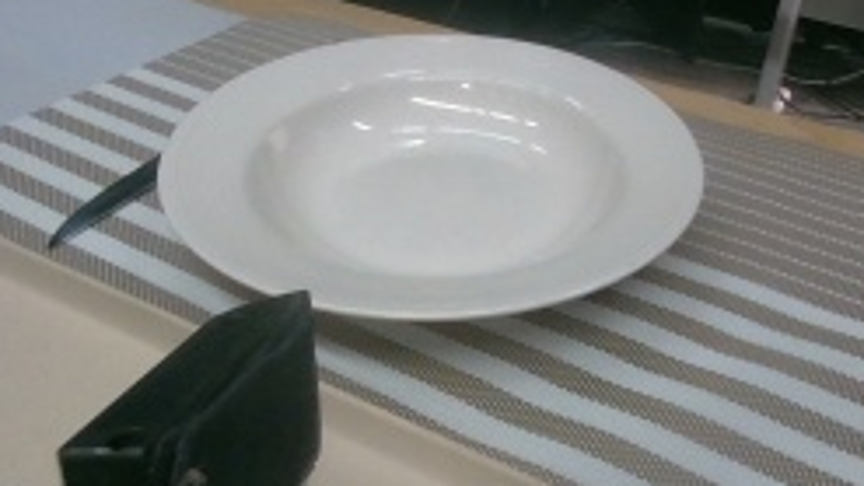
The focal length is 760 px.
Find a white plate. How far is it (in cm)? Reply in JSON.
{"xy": [438, 180], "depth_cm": 33.8}
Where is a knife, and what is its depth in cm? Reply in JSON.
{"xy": [127, 187], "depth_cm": 33.1}
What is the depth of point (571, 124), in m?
0.351
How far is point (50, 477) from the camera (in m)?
0.218
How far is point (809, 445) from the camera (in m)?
0.245
